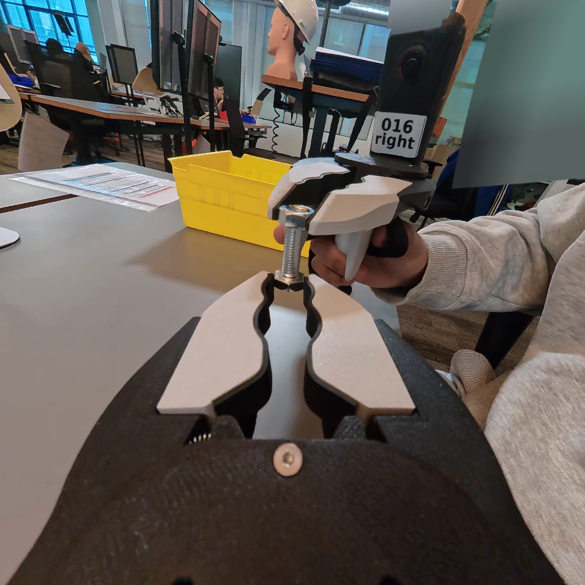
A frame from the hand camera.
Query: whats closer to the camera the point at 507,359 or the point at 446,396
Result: the point at 446,396
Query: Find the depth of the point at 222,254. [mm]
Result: ~369 millimetres
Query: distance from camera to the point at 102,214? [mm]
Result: ~410 millimetres
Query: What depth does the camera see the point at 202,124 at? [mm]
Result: ~2735 millimetres
